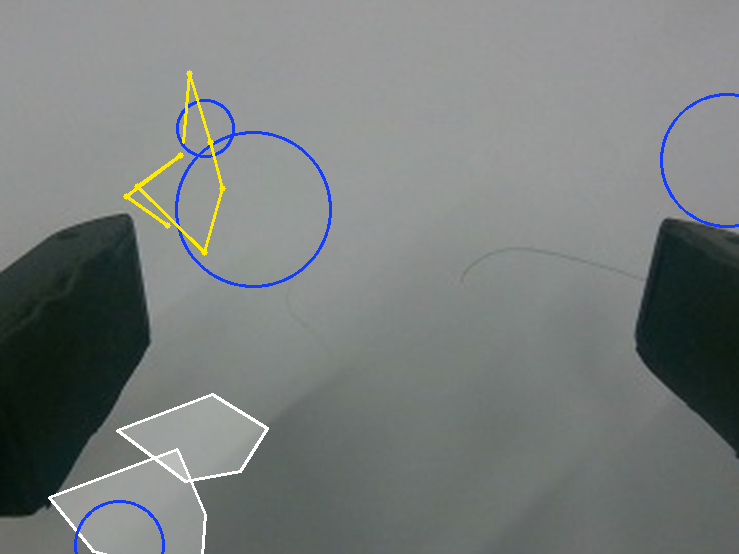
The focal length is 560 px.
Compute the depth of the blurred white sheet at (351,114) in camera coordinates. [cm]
The depth is 17.0 centimeters.
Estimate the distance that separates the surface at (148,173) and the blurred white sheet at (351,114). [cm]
Looks like 6.3 centimeters.
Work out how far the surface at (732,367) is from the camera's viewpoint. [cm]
I'd estimate 7.8 centimeters.
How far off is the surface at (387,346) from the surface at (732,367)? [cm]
Roughly 6.7 centimeters.
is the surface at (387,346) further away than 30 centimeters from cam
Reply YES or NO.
NO
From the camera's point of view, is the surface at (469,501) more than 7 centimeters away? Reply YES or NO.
YES
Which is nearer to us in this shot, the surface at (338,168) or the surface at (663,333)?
The nearer one is the surface at (663,333).
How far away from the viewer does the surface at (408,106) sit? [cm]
It's roughly 17.0 centimeters from the lens.
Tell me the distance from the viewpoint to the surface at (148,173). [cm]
Somewhere near 16.3 centimeters.
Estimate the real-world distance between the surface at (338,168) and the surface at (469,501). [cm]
My estimate is 9.3 centimeters.
